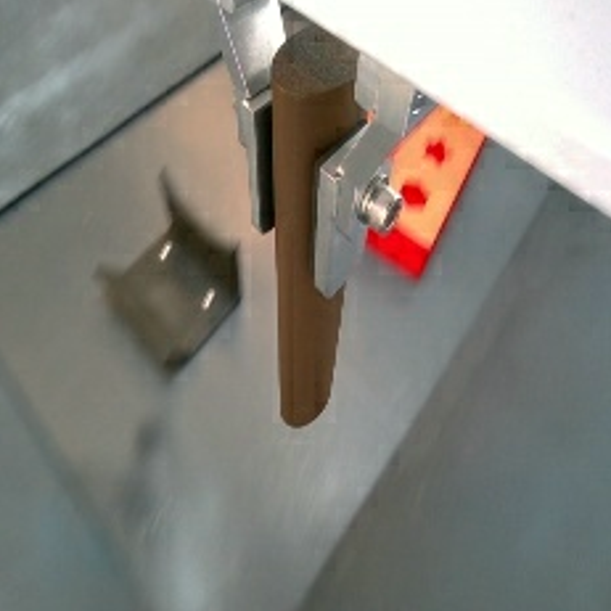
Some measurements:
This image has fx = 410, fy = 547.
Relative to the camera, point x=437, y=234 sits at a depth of 48.0 centimetres.
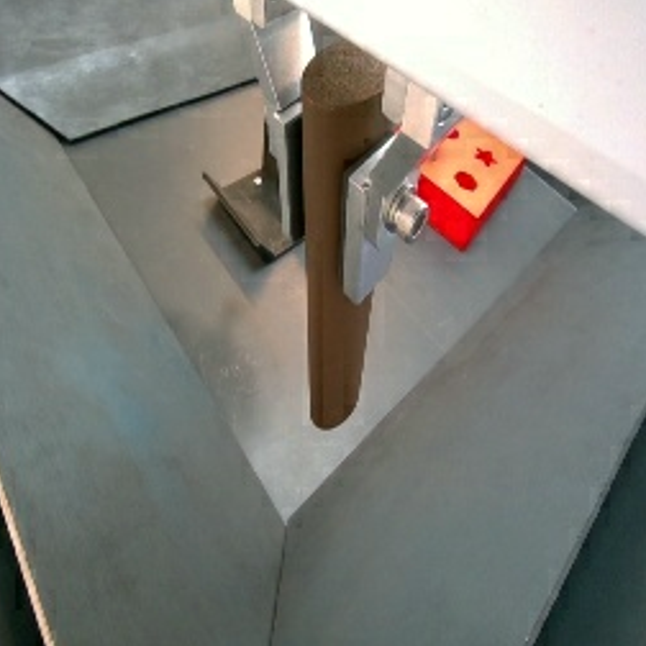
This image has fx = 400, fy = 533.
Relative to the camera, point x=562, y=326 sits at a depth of 40.6 centimetres.
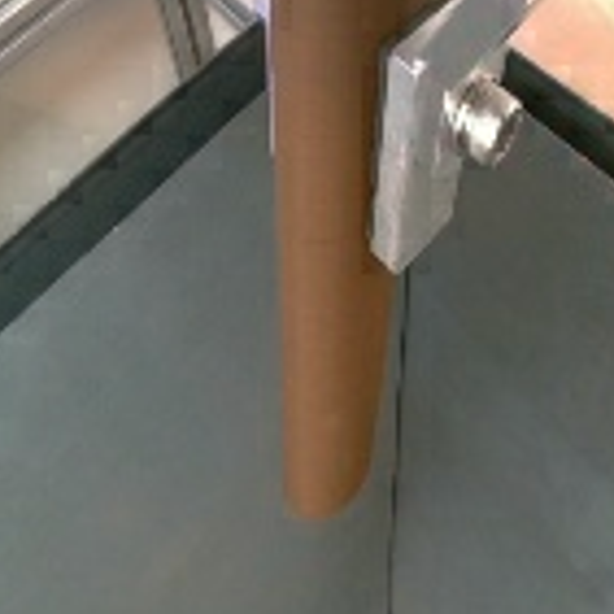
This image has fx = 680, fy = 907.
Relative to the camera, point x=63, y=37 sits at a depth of 72.8 centimetres.
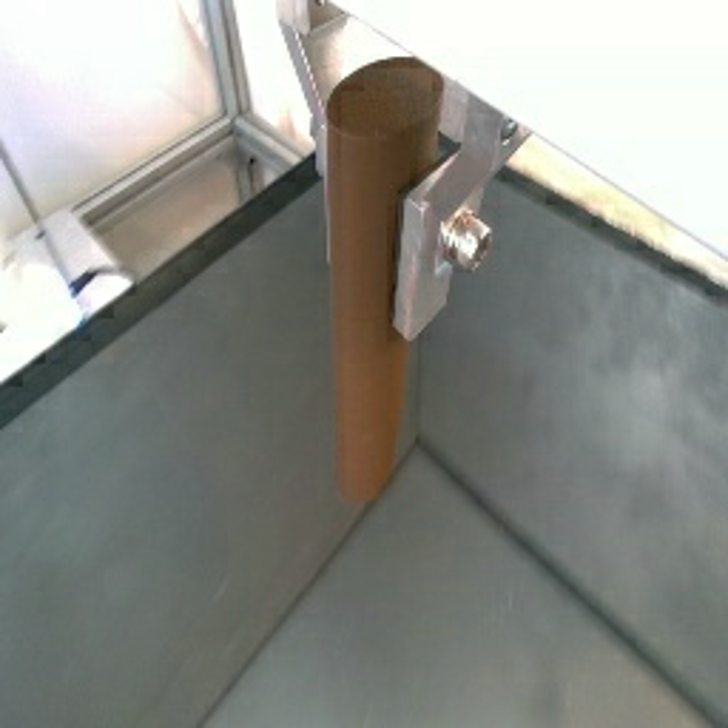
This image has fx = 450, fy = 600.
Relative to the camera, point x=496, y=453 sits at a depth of 40.4 centimetres.
